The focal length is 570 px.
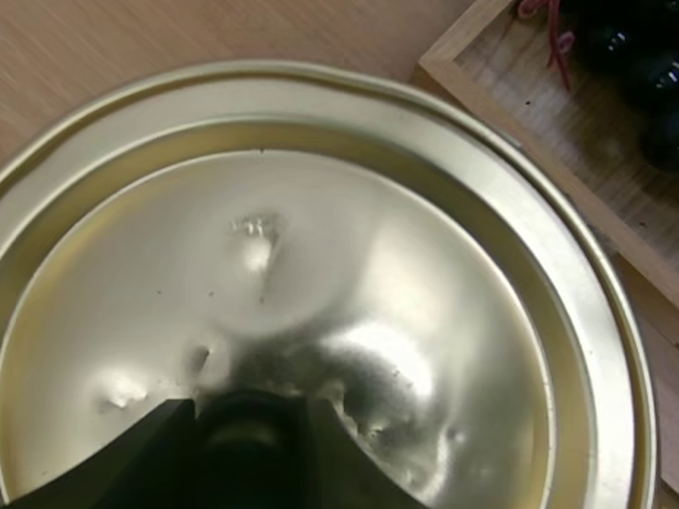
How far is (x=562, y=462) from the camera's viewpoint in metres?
0.13

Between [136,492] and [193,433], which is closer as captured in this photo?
[136,492]

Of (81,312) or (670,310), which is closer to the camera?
(81,312)

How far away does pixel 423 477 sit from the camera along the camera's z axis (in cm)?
13.7

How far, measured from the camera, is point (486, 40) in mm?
197

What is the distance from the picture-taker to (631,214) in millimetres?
197

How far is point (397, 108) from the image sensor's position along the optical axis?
0.425 ft

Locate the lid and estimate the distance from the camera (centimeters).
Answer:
(268, 268), 13.6 centimeters

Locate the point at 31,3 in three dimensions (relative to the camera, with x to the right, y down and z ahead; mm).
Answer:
(-115, -94, 208)

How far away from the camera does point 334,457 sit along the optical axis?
96 mm

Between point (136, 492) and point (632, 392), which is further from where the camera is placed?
point (632, 392)

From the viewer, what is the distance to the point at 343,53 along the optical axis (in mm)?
208

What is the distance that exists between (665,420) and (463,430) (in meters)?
0.11

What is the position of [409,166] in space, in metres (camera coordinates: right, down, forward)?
(0.016, -0.020, 0.132)

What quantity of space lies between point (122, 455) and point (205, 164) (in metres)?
0.07

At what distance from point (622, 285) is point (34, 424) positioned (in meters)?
0.14

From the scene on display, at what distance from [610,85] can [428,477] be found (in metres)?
0.14

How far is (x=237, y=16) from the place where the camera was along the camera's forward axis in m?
0.21
